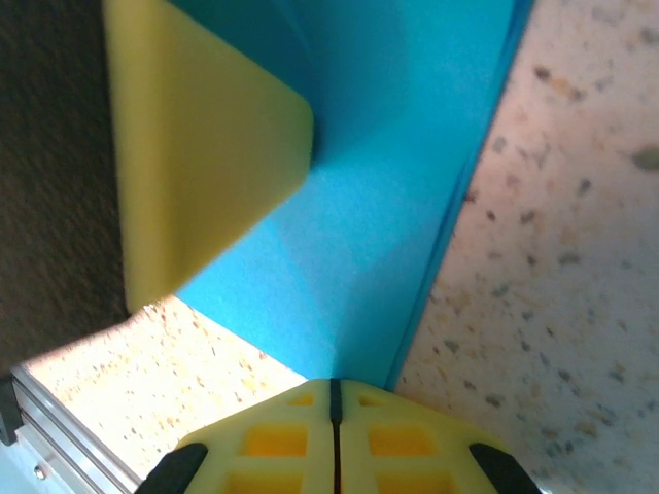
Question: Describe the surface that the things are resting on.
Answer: They are on a pale, speckled surface that looks like a stone or terrazzo countertop.

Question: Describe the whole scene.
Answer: A yellow gripper with closed fingers is at the bottom edge, over a pale speckled surface. A flat blue sheet that looks like folded paper lies in the middle, with a yellow block-like piece attached to or against something dark at the upper left. A metallic edge shows in the lower left corner.

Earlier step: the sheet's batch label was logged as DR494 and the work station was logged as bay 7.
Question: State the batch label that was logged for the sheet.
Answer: DR494

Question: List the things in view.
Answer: Yellow gripper fingers, blue folded paper, yellow and dark block-like object, speckled countertop, metallic edge

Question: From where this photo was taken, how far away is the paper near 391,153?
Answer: 0.068 meters

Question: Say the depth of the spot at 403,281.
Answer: 0.075 meters

